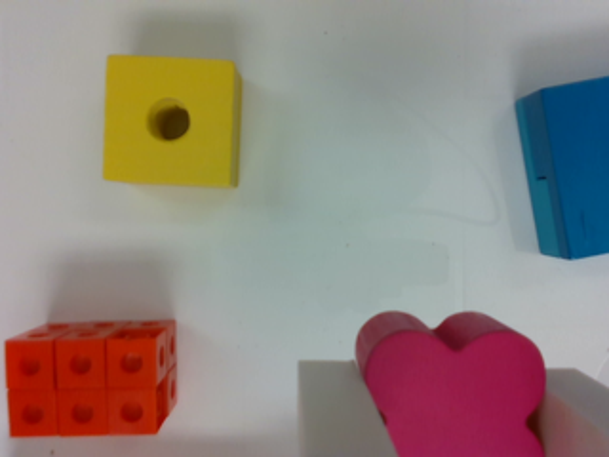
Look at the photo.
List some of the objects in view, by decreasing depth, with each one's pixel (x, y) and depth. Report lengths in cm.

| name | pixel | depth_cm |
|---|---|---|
| yellow block with hole | [168, 120] | 25.2 |
| red cube block | [170, 326] | 25.2 |
| red cube block | [170, 381] | 25.1 |
| red cube block | [99, 326] | 25.1 |
| blue block | [564, 130] | 23.5 |
| red cube block | [136, 357] | 22.9 |
| red cube block | [130, 410] | 22.9 |
| red cube block | [82, 412] | 22.7 |
| red cube block | [31, 412] | 22.7 |
| red cube block | [80, 355] | 22.6 |
| red cube block | [29, 357] | 22.6 |

